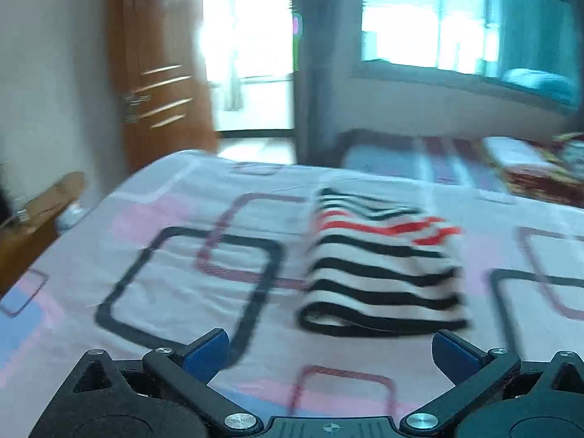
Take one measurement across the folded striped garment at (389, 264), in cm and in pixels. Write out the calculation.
Real size ≈ 19.1 cm
Endpoints: (310, 259), (462, 270)
Apparent size = sqrt((462 - 310)^2 + (270 - 259)^2) = 152 px
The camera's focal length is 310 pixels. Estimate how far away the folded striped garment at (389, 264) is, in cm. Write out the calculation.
Depth = focal length * real size / apparent size = 310 * 19.1 / 152 = 39.0 cm
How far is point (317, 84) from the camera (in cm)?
169.7
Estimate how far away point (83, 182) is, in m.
1.008
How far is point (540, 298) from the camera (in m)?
0.392
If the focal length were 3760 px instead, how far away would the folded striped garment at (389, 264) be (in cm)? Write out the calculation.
Depth = focal length * real size / apparent size = 3760 * 19.1 / 152 = 472.5 cm
